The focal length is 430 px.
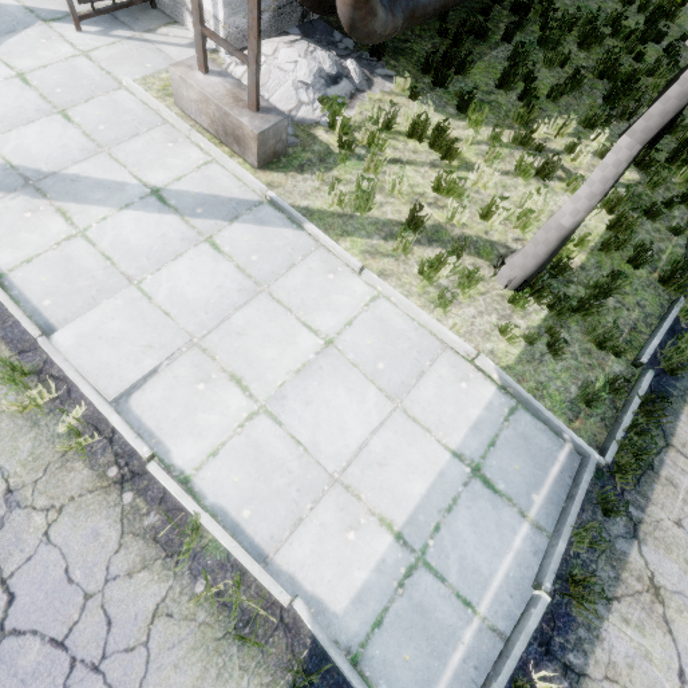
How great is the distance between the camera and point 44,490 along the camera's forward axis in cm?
368

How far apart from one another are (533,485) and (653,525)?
50.5 inches

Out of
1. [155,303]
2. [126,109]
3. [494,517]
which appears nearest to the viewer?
[494,517]

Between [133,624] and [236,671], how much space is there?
87 centimetres

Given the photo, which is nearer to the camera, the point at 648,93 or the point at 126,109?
the point at 126,109

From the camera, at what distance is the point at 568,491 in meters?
4.56

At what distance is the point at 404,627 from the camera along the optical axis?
3771mm

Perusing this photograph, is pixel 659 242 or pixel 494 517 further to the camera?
pixel 659 242

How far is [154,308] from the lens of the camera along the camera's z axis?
4568 millimetres

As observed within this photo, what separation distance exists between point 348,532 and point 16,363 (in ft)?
11.0

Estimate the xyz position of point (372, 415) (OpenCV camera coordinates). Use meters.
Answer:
(0.29, 0.72, 4.50)

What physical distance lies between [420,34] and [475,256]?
5.64m

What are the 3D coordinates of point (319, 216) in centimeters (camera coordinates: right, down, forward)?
(-34, -172, 560)

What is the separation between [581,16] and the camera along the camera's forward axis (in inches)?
357

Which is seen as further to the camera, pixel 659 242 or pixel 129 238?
pixel 659 242

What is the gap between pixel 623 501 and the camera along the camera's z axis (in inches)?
182

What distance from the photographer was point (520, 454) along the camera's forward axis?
4640 millimetres

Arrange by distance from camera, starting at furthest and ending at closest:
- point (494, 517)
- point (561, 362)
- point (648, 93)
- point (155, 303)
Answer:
point (648, 93), point (561, 362), point (155, 303), point (494, 517)

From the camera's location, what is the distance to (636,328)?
226 inches

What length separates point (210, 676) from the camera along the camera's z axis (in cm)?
339

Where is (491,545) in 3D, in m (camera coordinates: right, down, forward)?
(1.37, 1.86, 4.19)

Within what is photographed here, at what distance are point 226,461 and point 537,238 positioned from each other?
4.11 metres

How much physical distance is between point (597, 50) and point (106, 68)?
10117mm
